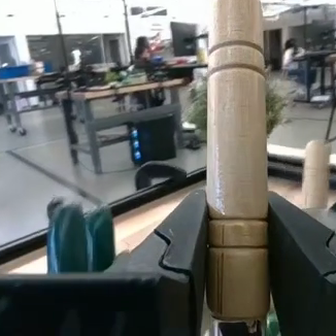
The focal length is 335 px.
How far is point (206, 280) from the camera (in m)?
0.086
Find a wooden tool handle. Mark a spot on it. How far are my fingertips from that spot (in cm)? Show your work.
Where the fingertips would meet: pixel (235, 211), depth ~ 11.0 cm
Wooden tool handle: pixel (236, 140), depth ~ 9.0 cm
Ahead = object depth - fingertip depth = 9.0 - 11.0 = -2.0 cm
Right of the fingertips ~ -0.2 cm
Down from the fingertips ~ -2.2 cm
Straight-line distance = sqrt(ahead**2 + right**2 + down**2) = sqrt((-2.0)**2 + (-0.2)**2 + (-2.2)**2) = 3.0 cm
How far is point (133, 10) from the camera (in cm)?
435.1
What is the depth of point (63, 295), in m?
0.035
